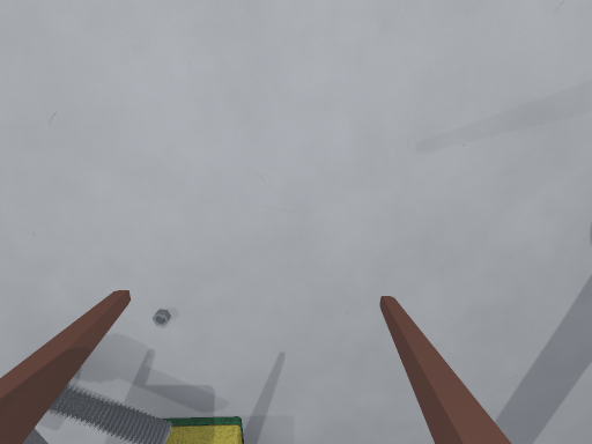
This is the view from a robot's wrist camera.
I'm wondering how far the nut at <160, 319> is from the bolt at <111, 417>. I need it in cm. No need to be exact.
8 centimetres
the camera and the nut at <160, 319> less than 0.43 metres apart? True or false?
true
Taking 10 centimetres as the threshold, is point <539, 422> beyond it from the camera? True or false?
true
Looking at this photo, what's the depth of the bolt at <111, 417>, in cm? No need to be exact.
20 centimetres
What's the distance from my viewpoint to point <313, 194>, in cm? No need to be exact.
17 centimetres
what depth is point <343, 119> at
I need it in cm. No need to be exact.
16 centimetres
